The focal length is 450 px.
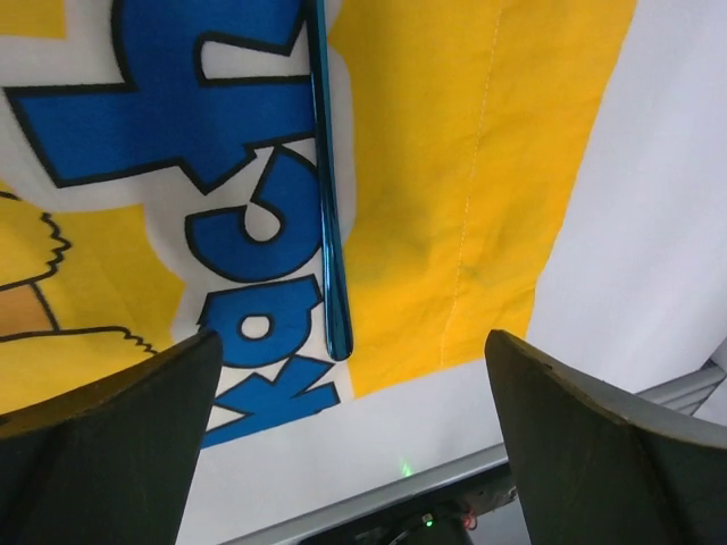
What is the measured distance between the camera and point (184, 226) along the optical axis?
12.4 cm

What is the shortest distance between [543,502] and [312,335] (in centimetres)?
9.9

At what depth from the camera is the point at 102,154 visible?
10.4cm

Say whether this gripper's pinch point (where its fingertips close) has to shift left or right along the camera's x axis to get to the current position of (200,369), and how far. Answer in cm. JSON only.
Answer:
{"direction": "left", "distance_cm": 4.4}

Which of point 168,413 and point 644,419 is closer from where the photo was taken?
point 644,419

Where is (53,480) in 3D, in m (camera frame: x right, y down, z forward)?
(-0.047, 0.031, 0.067)

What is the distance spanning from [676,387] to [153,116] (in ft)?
1.456

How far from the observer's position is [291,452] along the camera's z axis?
0.231m

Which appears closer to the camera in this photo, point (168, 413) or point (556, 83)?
point (168, 413)

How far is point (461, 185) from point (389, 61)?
0.051 meters

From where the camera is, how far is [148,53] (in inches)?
3.73

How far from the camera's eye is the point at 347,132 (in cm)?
12.3

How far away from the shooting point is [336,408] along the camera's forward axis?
0.711ft

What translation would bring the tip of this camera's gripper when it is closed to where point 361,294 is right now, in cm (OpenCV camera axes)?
(0.3, -1.3, 1.9)

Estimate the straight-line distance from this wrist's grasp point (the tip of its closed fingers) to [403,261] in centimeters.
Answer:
3.5

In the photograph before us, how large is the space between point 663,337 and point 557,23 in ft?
0.863

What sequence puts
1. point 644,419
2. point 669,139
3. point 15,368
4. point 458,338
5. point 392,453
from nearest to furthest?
point 644,419, point 15,368, point 669,139, point 458,338, point 392,453

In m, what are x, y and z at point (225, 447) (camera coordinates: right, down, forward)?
(-0.065, 0.081, 0.208)

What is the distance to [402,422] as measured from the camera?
253 millimetres

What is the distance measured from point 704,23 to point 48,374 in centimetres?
23.9

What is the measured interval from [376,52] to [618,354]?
10.74 inches

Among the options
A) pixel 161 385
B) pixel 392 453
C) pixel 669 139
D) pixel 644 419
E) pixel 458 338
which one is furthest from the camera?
pixel 392 453

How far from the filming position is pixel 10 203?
10.4 cm

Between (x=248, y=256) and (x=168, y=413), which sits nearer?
(x=168, y=413)

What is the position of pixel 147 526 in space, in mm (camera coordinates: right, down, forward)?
(-48, 55, 97)

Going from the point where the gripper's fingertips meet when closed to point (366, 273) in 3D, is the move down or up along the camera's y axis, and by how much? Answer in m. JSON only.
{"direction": "up", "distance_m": 0.021}

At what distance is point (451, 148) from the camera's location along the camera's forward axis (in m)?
0.139
